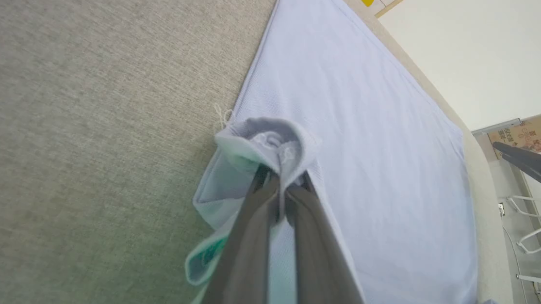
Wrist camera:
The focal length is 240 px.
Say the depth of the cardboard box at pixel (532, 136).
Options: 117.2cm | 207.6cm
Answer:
207.6cm
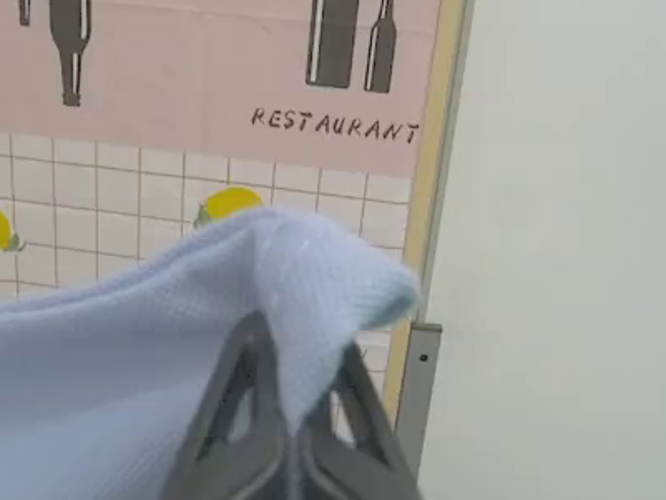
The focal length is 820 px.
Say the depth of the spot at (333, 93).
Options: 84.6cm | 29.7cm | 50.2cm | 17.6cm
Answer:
84.6cm
